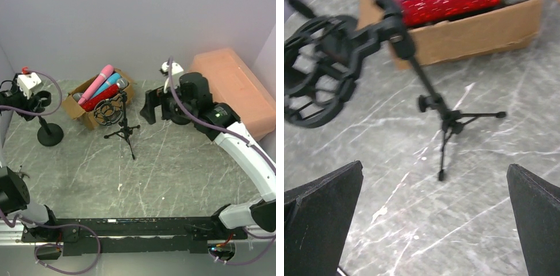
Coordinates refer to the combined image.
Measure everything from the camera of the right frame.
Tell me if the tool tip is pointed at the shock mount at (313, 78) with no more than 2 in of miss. no
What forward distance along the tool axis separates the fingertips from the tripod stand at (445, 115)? 18.0 cm
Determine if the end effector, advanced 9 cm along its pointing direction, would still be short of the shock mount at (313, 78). no
